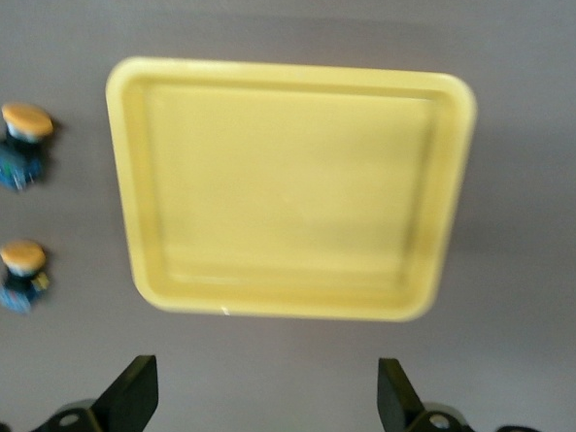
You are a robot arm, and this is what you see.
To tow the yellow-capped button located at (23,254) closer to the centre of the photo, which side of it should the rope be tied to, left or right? right
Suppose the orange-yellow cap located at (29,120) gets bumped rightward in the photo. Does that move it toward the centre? yes
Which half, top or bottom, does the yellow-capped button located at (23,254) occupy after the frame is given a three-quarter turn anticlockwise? top
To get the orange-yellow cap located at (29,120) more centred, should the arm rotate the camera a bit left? yes
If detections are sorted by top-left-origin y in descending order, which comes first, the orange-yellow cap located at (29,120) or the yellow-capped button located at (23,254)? the yellow-capped button
